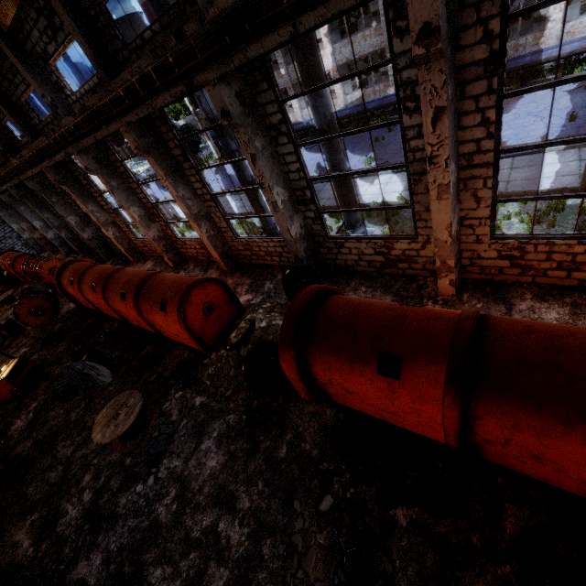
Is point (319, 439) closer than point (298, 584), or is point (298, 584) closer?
point (298, 584)

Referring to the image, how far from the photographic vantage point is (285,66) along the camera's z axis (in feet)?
82.0

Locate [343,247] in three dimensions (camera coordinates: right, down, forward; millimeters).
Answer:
(1660, -1480, 9570)

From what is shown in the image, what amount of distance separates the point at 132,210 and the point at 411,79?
42.2 feet

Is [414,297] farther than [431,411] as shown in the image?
Yes

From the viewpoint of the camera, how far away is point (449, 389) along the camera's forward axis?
14.7 ft

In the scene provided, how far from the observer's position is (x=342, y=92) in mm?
24266

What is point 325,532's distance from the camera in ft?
16.9

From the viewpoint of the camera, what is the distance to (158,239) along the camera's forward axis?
49.2ft

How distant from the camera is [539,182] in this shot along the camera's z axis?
414 inches

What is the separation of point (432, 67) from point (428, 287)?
5.35m

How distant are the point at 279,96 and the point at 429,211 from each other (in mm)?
4621

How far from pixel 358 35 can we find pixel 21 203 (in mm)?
29278

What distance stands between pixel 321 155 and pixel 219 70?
16914mm

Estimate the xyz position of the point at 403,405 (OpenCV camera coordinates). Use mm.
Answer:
(1956, 1989, 5195)

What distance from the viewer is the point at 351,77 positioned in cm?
603

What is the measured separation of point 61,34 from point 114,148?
3.83m

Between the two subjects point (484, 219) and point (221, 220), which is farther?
point (221, 220)

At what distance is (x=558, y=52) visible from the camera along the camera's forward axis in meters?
15.7

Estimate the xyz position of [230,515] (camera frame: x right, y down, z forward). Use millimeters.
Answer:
(-1298, 4594, 6062)

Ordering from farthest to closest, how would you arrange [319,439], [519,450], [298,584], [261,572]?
[319,439] > [261,572] > [298,584] > [519,450]

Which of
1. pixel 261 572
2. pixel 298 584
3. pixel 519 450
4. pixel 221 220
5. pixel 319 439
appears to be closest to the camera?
pixel 519 450

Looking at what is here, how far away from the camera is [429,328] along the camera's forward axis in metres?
4.95
